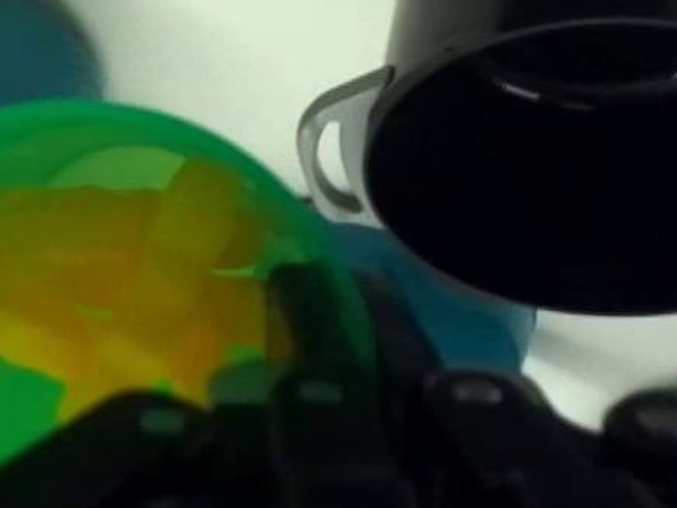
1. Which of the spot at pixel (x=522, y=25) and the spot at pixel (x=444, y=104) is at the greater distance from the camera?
spot at pixel (x=444, y=104)
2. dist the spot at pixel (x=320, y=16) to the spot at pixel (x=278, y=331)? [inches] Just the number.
8.6
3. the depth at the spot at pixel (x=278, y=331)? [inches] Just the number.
6.1
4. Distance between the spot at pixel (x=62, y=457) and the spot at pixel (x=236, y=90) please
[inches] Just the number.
11.2
